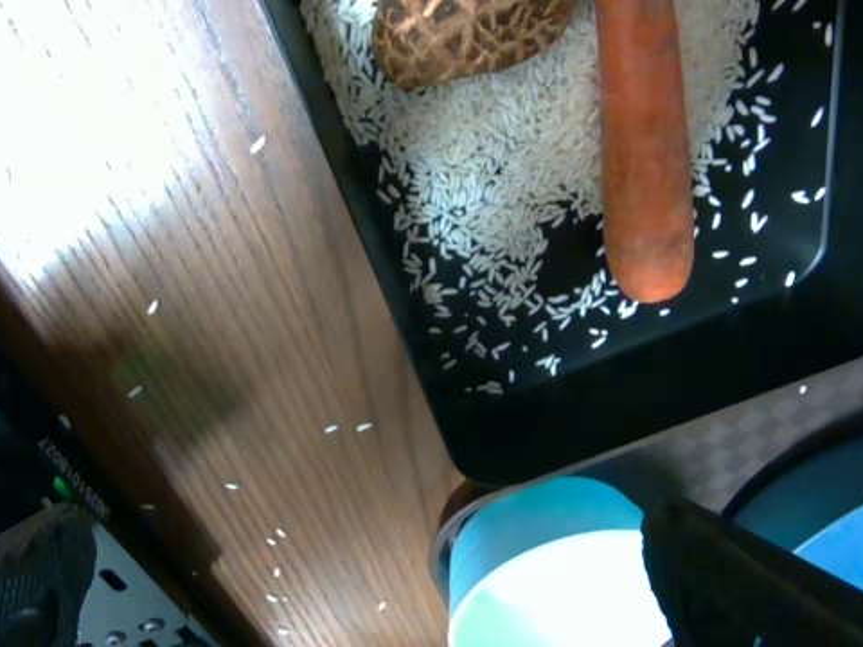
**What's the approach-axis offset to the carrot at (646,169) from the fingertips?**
114 millimeters

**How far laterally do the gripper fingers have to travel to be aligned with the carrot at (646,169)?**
Right by 87 millimeters

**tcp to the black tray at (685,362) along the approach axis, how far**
140 millimeters

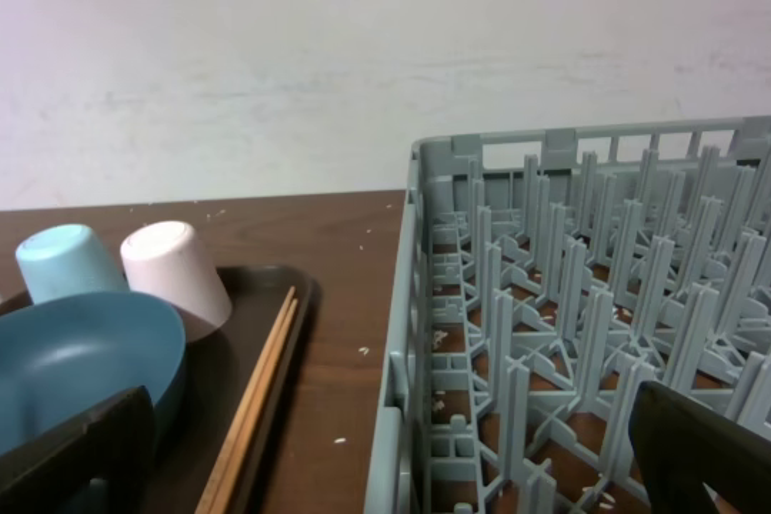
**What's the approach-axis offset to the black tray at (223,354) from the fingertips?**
224 millimeters

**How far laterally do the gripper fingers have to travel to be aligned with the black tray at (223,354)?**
Left by 136 millimeters

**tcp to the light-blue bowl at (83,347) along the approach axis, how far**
224 millimeters

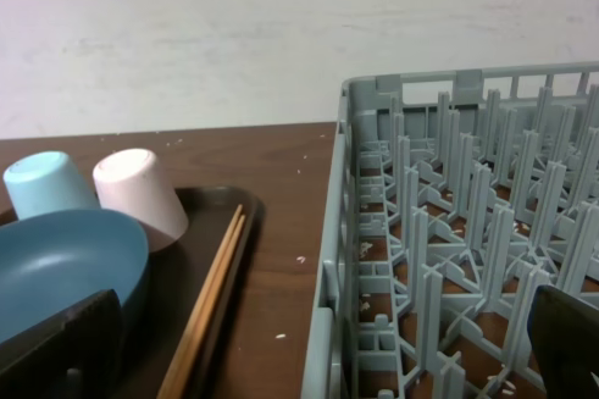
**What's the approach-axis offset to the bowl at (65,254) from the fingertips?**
225 millimeters

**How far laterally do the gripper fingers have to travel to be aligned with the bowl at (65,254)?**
Left by 243 millimeters

